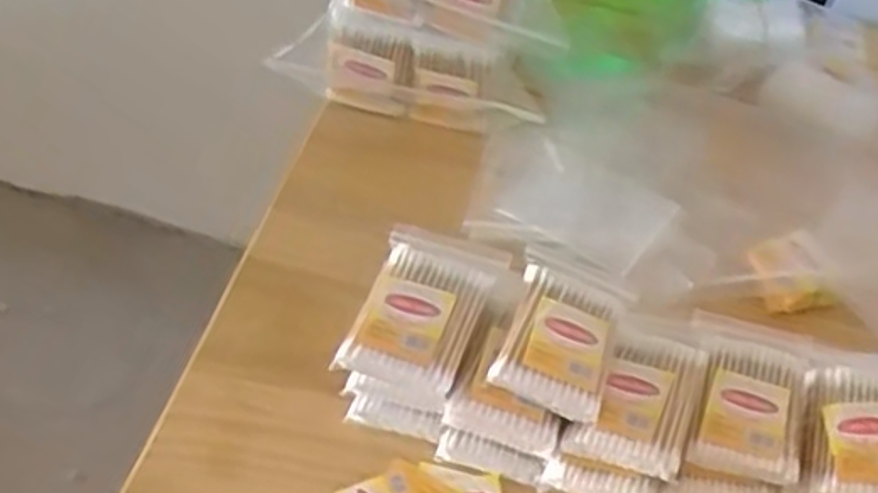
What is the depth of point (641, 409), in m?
0.504
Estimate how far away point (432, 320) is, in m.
0.510
